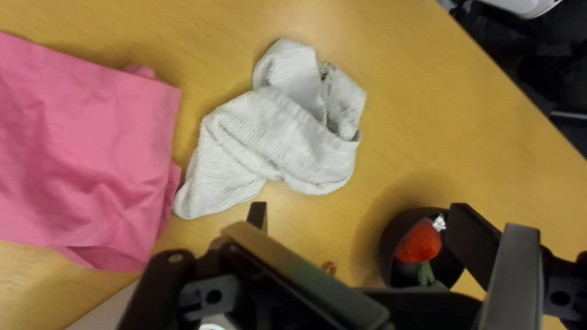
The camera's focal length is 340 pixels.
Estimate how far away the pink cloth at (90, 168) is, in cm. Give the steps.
True size ~ 21.7 cm
Edges: (90, 63), (90, 268)
Size in the image = 268 - 63 = 205 px
Distance from the camera = focal length * true size / size in the image = 340 * 21.7 / 205 = 36.0 cm
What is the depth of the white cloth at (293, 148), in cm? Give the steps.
True size ~ 18.2 cm
Edges: (203, 117), (353, 169)
Size in the image = sqrt((353 - 203)**2 + (169 - 117)**2) = 159 px
Distance from the camera = focal length * true size / size in the image = 340 * 18.2 / 159 = 38.9 cm
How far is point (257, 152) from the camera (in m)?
0.40
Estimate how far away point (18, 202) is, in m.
0.31
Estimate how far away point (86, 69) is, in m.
0.33
